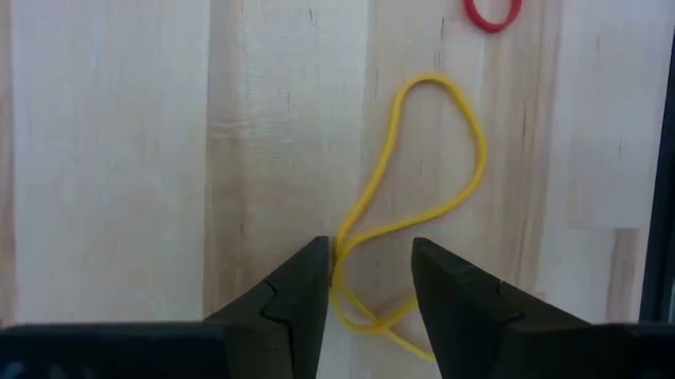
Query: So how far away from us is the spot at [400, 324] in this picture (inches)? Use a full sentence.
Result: The z-distance from the camera to the spot at [400, 324] is 4.3in.
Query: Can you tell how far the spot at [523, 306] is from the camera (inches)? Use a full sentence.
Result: The camera is separated from the spot at [523, 306] by 2.5in.
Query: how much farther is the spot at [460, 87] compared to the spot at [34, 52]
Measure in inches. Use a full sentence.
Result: Behind the spot at [34, 52], at a greater camera distance, sits the spot at [460, 87], by 1.3in.
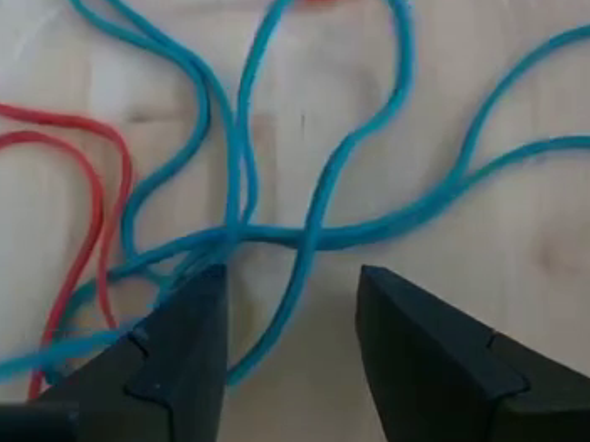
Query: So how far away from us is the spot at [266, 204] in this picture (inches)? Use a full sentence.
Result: The z-distance from the camera to the spot at [266, 204] is 4.6in.
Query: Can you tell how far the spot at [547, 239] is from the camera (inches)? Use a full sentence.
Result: The camera is separated from the spot at [547, 239] by 4.4in.
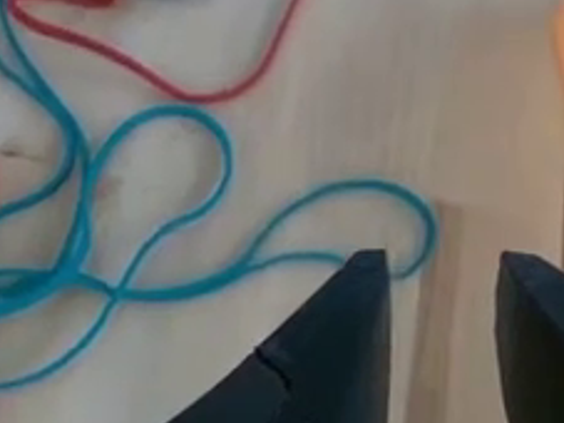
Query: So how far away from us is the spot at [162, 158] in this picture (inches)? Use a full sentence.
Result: The z-distance from the camera to the spot at [162, 158] is 9.2in.
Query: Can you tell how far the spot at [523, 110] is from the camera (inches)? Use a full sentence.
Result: The camera is separated from the spot at [523, 110] by 10.0in.
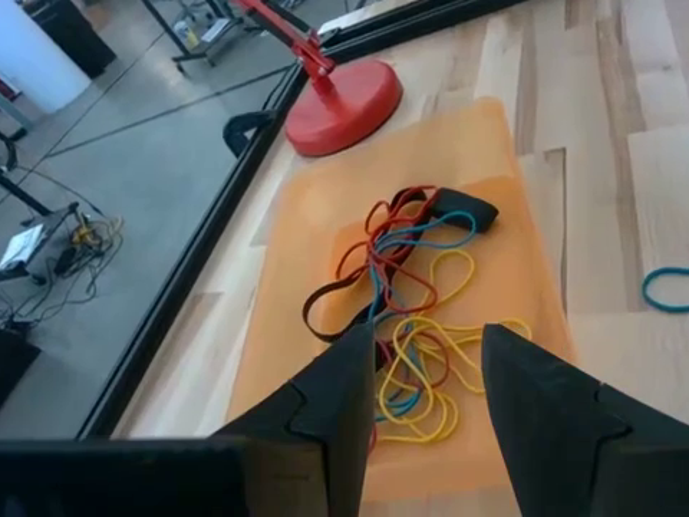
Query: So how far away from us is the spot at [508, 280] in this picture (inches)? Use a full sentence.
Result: The z-distance from the camera to the spot at [508, 280] is 11.9in.
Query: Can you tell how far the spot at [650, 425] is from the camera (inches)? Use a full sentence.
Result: The camera is separated from the spot at [650, 425] by 2.3in.
